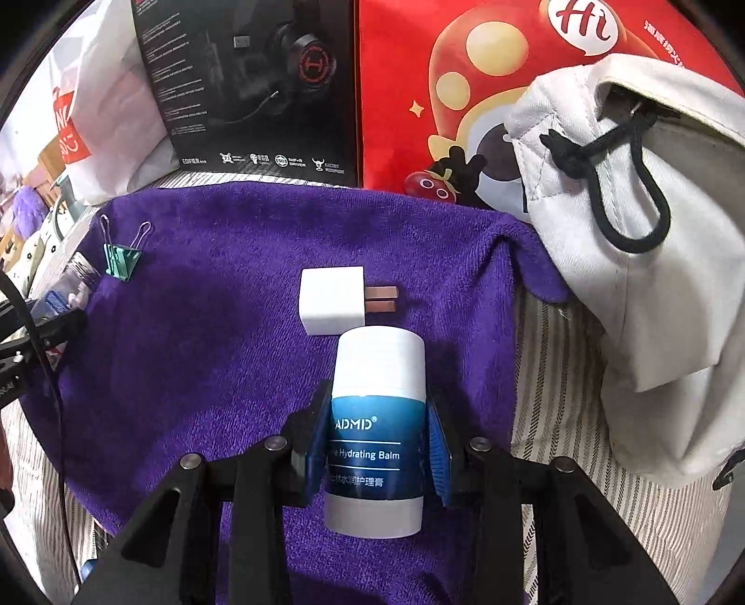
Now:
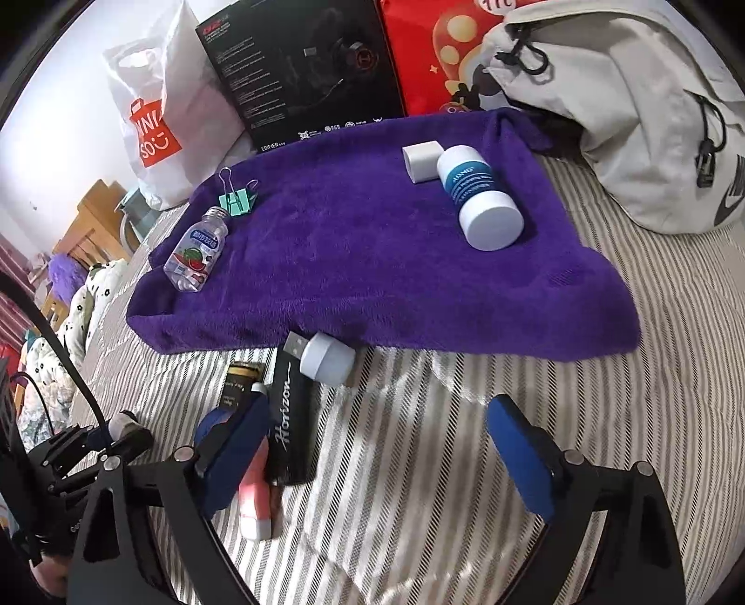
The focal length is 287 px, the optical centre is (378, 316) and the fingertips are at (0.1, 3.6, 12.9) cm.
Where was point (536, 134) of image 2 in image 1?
[547, 279]
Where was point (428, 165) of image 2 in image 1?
[329, 326]
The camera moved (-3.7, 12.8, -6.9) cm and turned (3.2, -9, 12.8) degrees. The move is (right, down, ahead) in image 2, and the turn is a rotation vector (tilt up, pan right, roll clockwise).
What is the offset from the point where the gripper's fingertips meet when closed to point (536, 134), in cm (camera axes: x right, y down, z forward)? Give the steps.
Match in image 1: (547, 279)
Lens distortion: too large to triangulate
Estimated depth ≈ 18.9 cm
Right of the camera ≈ 14.1 cm
Down from the camera ≈ -16.2 cm
From the fingertips = (right, down, depth) − fingertips = (14.1, -16.2, 18.9) − (0.1, 3.6, 12.9) = (14.0, -19.8, 6.0) cm
Would closing now pinch that exact spot? no
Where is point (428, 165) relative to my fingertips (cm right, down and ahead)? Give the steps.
Match in image 1: (329, 326)
Lens distortion: too large to triangulate
Estimated depth ≈ 19.6 cm
Right of the camera ≈ 3.8 cm
Down from the camera ≈ -11.6 cm
From the fingertips = (right, down, depth) − fingertips = (3.8, -11.6, 19.6) − (0.1, 3.6, 12.9) = (3.7, -15.2, 6.7) cm
Would closing now pinch that exact spot? no
